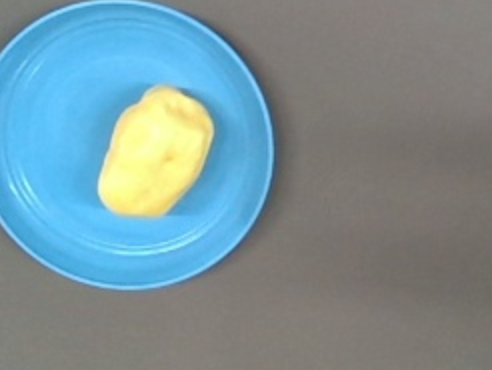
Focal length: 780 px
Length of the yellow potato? About 83 mm.
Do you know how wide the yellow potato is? About 59 mm.
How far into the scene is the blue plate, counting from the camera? About 516 mm.
